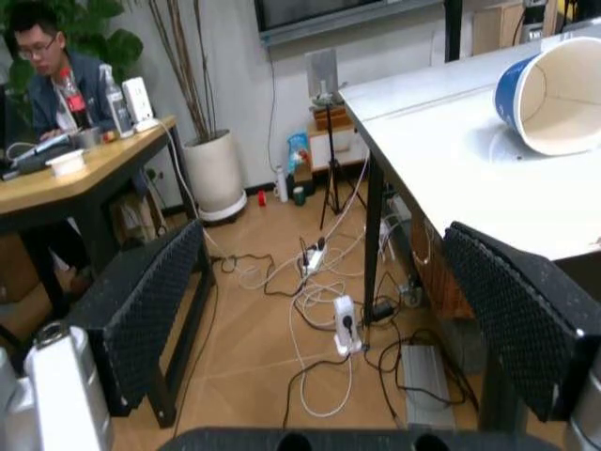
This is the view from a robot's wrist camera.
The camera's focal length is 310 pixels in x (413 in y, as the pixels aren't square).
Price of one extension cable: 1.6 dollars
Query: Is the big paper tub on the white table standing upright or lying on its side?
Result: lying on its side
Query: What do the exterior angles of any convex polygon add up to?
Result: 360 degrees
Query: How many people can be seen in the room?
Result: There is one person in view.
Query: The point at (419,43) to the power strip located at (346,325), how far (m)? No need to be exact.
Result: 2.0 m
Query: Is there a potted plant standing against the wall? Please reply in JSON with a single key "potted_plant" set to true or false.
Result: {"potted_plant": true}
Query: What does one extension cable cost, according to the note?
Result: 1.6 dollars
